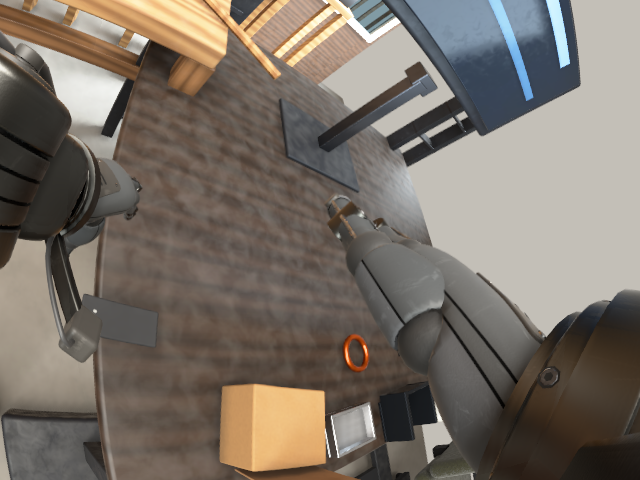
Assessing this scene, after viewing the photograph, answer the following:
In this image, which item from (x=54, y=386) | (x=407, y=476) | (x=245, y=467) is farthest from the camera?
(x=407, y=476)

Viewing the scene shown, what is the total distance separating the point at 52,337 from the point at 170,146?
82.1 centimetres

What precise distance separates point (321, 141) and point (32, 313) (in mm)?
1181

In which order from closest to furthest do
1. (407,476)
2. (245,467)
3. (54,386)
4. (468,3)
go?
(245,467), (468,3), (54,386), (407,476)

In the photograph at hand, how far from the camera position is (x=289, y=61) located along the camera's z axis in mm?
2017

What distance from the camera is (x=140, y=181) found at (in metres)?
0.534

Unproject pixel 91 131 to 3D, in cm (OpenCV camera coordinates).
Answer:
(-105.0, -49.8, 116.5)

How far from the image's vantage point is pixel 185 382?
461mm

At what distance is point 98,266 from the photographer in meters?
0.426

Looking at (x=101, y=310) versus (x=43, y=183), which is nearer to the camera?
(x=43, y=183)

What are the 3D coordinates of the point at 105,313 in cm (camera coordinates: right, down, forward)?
(-32.0, 11.0, 39.9)

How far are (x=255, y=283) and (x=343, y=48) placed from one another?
262.1 centimetres

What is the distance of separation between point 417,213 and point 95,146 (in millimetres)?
1611

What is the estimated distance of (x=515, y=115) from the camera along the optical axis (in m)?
0.950

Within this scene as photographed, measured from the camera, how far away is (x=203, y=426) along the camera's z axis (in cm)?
44.7

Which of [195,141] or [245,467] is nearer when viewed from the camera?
[245,467]

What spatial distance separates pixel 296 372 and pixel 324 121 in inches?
37.11

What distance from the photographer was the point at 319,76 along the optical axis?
2807 millimetres

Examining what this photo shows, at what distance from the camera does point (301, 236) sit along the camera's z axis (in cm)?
83.5

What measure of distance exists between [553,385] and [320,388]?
712mm

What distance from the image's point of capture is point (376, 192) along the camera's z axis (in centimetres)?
131.6

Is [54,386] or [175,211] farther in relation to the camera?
[54,386]

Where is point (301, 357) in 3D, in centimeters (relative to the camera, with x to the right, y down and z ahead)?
(-4.0, 25.7, 67.3)
